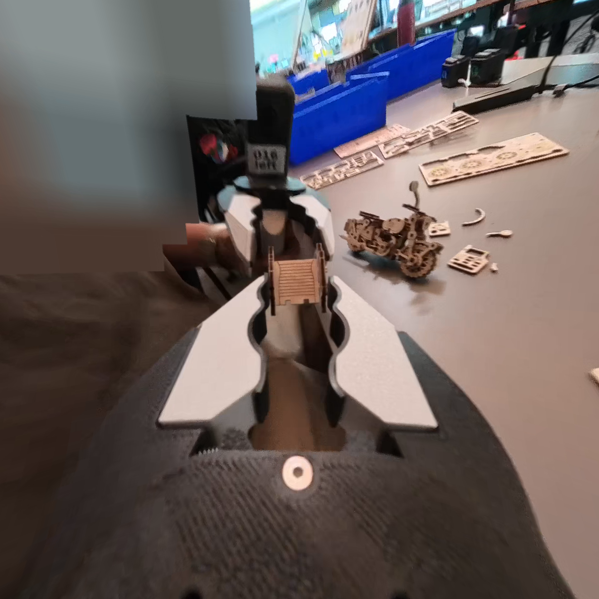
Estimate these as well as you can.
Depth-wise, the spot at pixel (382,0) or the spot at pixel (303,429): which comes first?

Checking the spot at pixel (382,0) against the spot at pixel (303,429), the one with less depth is the spot at pixel (303,429).

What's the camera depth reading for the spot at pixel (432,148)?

In this image, the depth of the spot at pixel (432,148) is roughly 474 millimetres.

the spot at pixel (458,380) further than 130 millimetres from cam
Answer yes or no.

yes

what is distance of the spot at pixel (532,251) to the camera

The spot at pixel (532,251) sits 243 millimetres from the camera.

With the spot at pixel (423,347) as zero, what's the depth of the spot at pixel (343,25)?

Taking the spot at pixel (423,347) as the reference, the spot at pixel (343,25) is farther away by 1013 millimetres.

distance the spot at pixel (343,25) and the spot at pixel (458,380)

The direct distance between the spot at pixel (343,25) and the spot at pixel (458,380) works out to 1743 millimetres.

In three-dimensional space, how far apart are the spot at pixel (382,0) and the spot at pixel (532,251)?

In the real scene, the spot at pixel (382,0) and the spot at pixel (532,251) are separated by 6058 millimetres, point to point.

